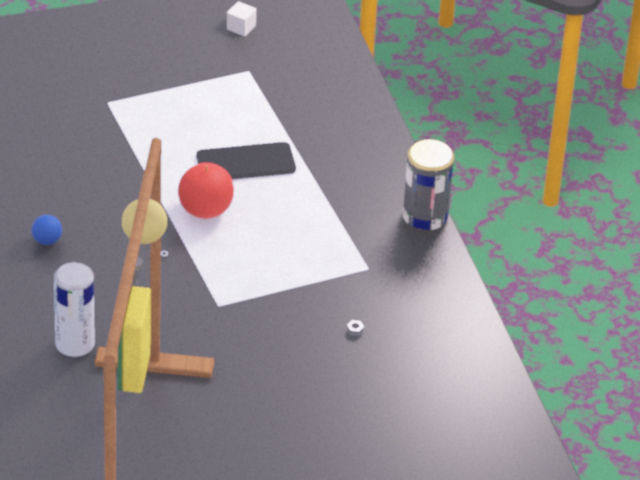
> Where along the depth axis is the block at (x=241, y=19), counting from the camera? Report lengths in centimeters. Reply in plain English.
Depth: 448 centimetres.
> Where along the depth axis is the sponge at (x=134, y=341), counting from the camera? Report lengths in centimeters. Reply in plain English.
Depth: 347 centimetres.
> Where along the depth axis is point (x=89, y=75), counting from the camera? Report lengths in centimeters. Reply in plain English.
Depth: 441 centimetres.
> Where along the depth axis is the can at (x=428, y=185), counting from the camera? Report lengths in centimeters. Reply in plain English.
Depth: 412 centimetres.
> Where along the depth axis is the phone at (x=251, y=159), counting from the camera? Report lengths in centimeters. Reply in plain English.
Depth: 427 centimetres.
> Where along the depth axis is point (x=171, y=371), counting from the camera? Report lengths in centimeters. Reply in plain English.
Depth: 394 centimetres.
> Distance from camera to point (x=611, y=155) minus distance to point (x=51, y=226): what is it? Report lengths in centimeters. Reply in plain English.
Around 121 centimetres deeper.
